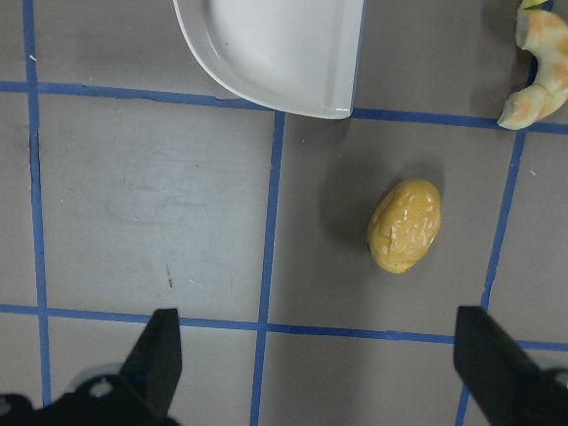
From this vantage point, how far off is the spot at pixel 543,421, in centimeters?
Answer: 8.9
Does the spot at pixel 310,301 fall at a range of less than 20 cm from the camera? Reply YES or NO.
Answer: NO
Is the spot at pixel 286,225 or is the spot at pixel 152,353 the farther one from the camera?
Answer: spot at pixel 286,225
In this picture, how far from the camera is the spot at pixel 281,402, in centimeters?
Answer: 51.9
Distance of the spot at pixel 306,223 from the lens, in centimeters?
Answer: 47.0
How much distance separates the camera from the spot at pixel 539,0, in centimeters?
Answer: 40.2
